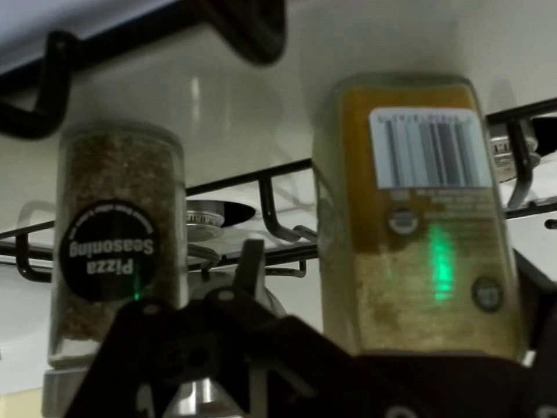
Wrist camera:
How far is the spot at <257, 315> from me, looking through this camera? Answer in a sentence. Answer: The z-distance from the camera to the spot at <257, 315> is 10.3cm.
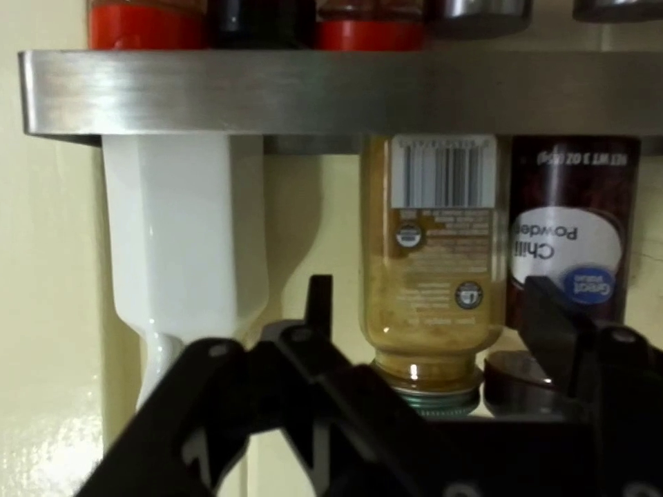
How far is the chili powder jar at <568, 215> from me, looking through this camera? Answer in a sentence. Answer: The z-distance from the camera to the chili powder jar at <568, 215> is 17.0cm.
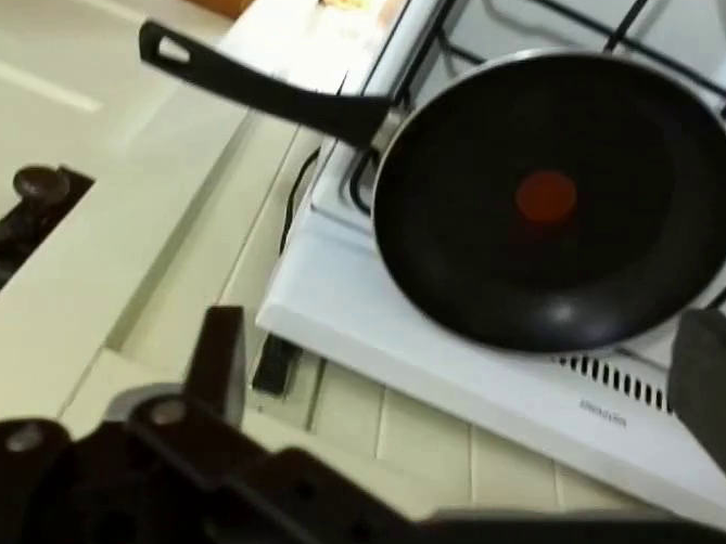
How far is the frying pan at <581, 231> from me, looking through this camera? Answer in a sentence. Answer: The z-distance from the camera to the frying pan at <581, 231> is 63.9cm.
